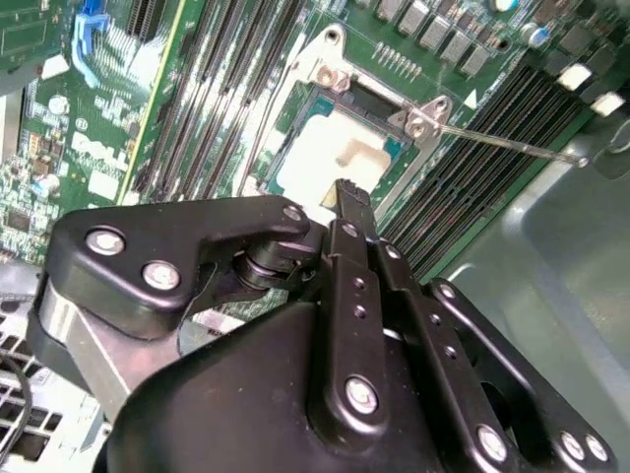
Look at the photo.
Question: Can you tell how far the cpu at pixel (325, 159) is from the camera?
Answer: 7.0 inches

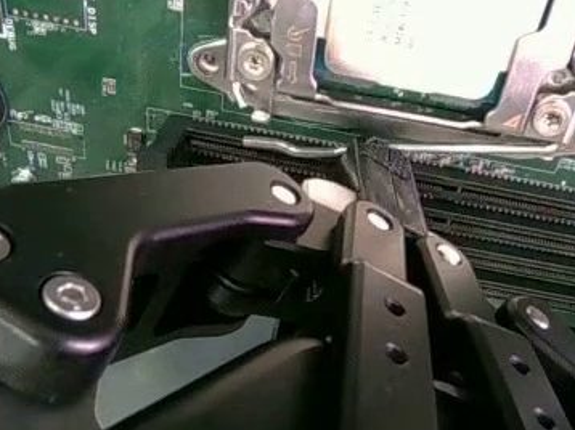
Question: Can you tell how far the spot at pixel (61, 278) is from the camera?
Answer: 3.0 inches

